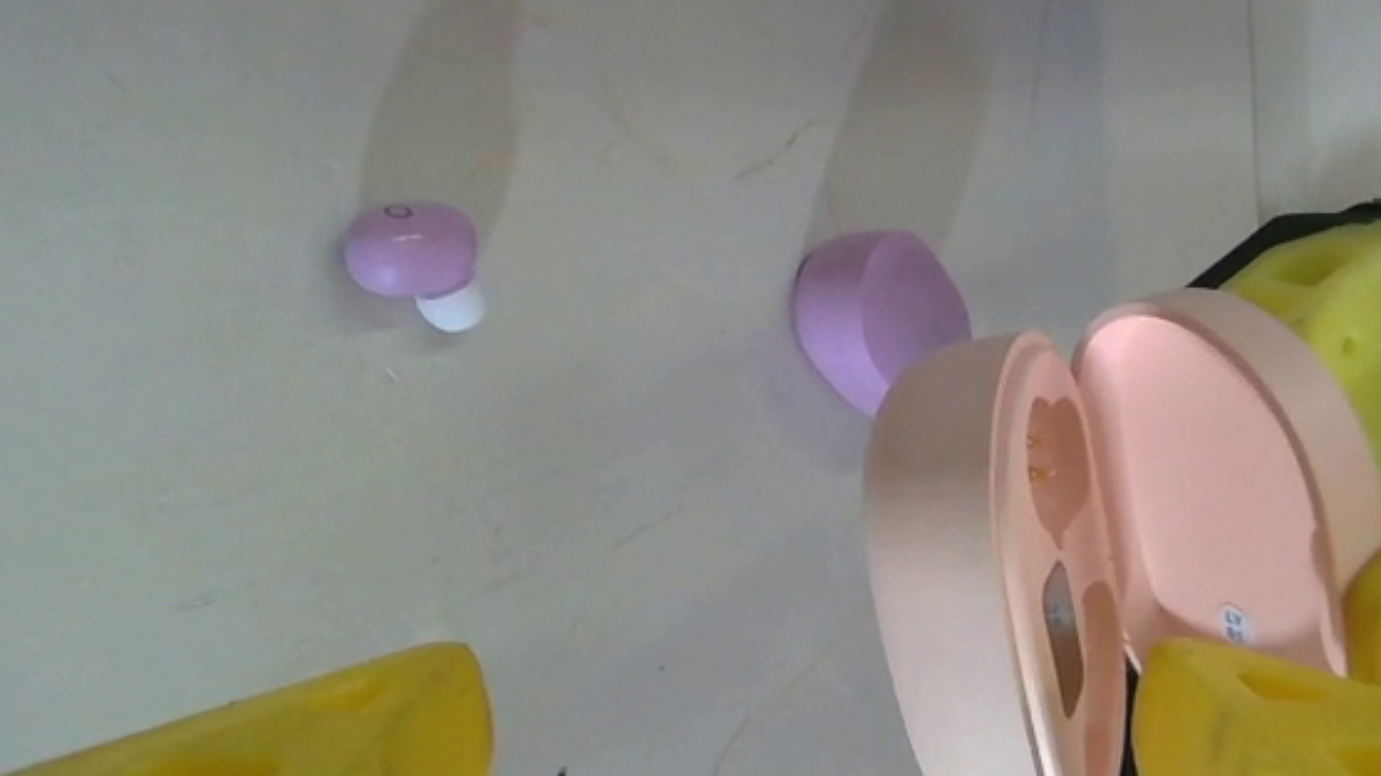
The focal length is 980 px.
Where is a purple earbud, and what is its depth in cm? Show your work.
Location: (410, 249)
Edge pixels: (345, 267), (474, 267)
Apparent span = 474 − 345 = 129 px
True span ≈ 2.0 cm
Distance from the camera = focal length × true span ÷ apparent span = 980 × 2.0 ÷ 129 = 15.2 cm
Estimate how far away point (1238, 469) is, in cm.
9.7
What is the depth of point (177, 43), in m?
0.140
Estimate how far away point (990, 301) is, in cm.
33.5
